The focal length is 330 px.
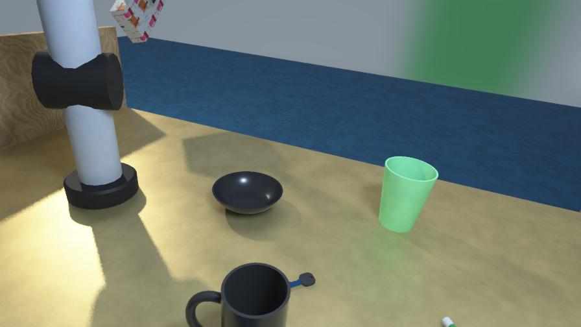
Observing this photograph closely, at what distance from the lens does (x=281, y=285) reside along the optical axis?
0.333m

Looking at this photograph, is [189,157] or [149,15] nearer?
[189,157]

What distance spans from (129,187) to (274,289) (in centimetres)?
35.4

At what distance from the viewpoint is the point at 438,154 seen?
7.886 feet

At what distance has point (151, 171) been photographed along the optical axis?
670 millimetres

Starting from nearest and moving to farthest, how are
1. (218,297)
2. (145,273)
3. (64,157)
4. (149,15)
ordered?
(218,297) < (145,273) < (64,157) < (149,15)

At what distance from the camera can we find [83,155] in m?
0.522

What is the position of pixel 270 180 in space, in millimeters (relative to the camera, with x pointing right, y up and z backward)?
(-39, -31, -632)

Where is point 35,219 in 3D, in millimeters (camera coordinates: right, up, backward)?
(-395, -87, -514)

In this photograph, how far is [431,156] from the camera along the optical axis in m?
2.363

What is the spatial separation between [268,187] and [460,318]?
36.4cm

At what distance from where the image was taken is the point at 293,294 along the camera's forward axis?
17.05 inches

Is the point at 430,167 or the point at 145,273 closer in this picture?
the point at 145,273

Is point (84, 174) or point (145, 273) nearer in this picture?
point (145, 273)

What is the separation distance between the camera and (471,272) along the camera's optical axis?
49.8 centimetres

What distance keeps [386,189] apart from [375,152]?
183.3 centimetres

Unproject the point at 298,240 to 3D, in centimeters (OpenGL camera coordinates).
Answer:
(1.3, -12.2, -52.7)

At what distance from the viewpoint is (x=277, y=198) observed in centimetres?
58.6

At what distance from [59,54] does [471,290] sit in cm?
65.6

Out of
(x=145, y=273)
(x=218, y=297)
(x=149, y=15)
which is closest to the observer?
(x=218, y=297)

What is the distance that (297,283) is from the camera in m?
0.446

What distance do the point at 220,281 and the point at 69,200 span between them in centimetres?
30.7

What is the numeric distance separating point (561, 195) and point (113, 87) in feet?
8.071
